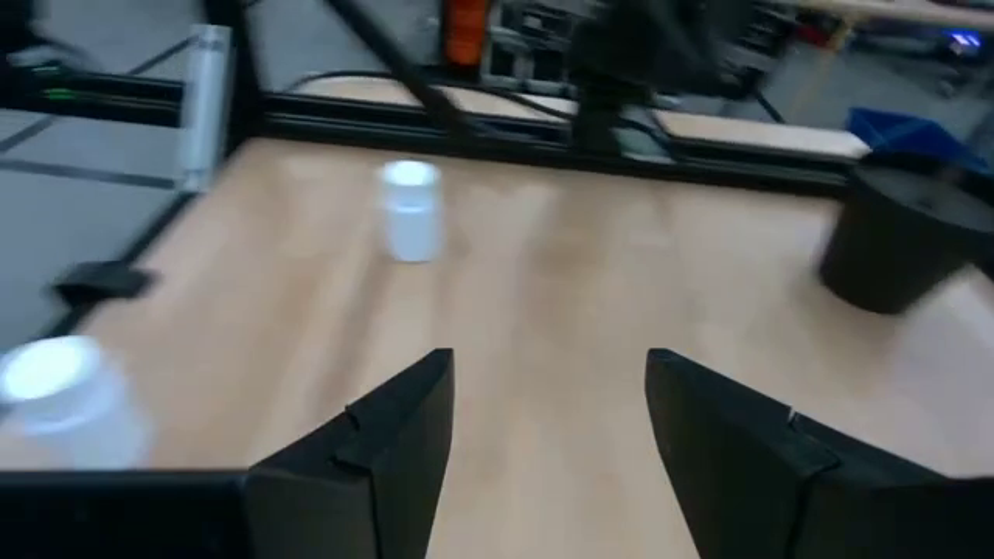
Query: how far forward must the claw go to be level with the dark plant pot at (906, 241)
Use inches. Just the number.
Result: 10
Query: how far forward must the claw go to be level with the bottle at (412, 188)
Use inches. Just the number.
Result: 10
Query: how much to nudge the hand left or right for the bottle at (412, 188)
Use inches. Just the number. Positive means right.
Result: -3
Query: Does reaching the dark plant pot mean moving the hand left or right?
Result: right
